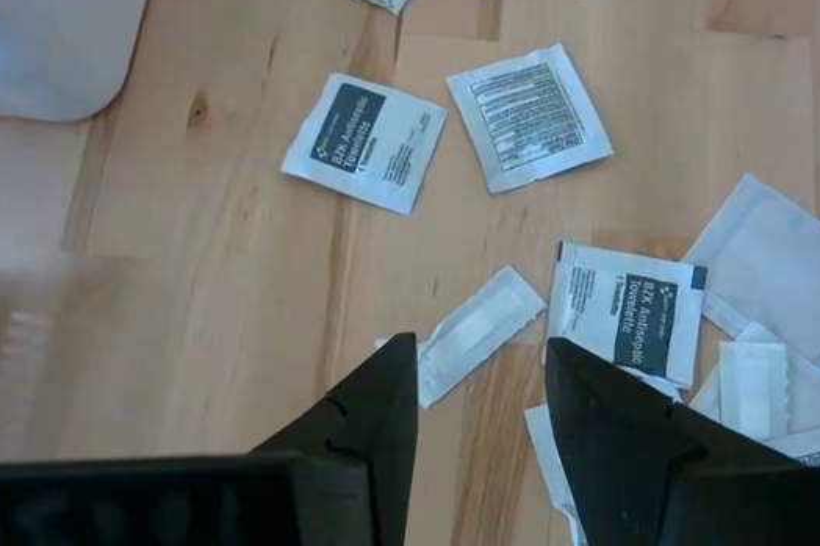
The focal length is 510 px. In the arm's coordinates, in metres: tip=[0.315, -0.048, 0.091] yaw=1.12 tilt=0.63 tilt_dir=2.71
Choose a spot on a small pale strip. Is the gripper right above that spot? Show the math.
Small pale strip: pixel (474, 330)
Going straight down, the gripper lands at: (473, 381)
Offset right in the picture ≈ 0.001 m
Offset up in the picture ≈ 0.019 m
Picture right, in the arm's axes = (cos(yaw), sin(yaw)) = (cos(1.12), sin(1.12)) = (0.436, 0.900)
Picture up, in the arm's axes = (-sin(yaw), cos(yaw)) = (-0.900, 0.436)
Move = offset right × picture right + offset up × picture up = 0.001 × (0.436, 0.900) + 0.019 × (-0.900, 0.436) = (-0.017, 0.009) m
New position = tip + move = (0.315, -0.048) + (-0.017, 0.009) = (0.298, -0.039) m
Length of the move = √((-0.017)² + 0.009²) = 0.019 m
Lined up (within 0.02 m)? 0.019 < 0.02, so yes
